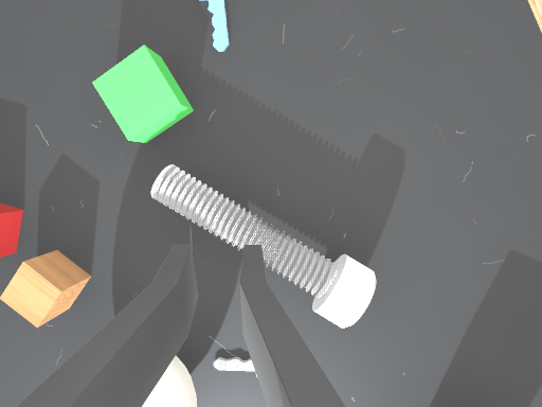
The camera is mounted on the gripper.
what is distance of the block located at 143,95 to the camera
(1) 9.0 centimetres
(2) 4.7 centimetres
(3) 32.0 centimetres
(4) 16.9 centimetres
(4)

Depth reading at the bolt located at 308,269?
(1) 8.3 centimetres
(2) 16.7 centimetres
(2)

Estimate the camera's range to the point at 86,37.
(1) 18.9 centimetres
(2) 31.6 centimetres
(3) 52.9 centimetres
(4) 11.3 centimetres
(1)

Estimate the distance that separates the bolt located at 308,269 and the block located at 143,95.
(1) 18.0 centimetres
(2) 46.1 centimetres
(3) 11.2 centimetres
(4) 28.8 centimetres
(3)

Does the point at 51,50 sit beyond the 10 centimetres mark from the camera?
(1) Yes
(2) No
(1)

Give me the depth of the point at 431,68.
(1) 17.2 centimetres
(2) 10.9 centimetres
(1)

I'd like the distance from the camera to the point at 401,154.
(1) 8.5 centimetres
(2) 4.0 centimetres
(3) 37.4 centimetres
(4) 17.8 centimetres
(4)

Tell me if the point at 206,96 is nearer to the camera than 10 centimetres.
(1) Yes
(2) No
(2)

